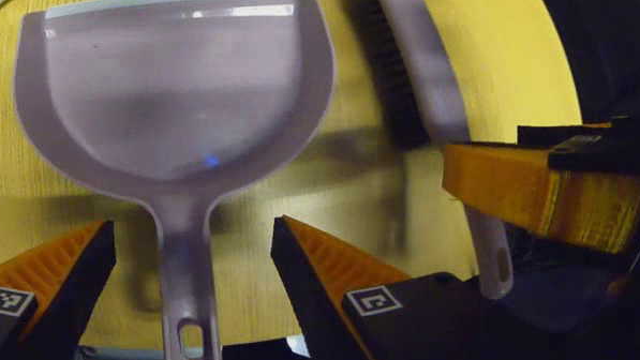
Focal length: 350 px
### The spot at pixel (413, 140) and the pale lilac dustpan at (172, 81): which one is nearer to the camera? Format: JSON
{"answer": "pale lilac dustpan at (172, 81)"}

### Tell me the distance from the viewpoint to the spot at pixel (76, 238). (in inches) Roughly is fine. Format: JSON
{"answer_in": 4}

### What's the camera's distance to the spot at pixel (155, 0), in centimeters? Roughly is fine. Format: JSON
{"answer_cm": 15}

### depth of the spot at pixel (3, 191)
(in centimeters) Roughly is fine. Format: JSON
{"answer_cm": 13}

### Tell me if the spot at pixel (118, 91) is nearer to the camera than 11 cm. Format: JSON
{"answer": false}

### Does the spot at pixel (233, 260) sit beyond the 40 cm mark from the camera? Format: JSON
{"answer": false}

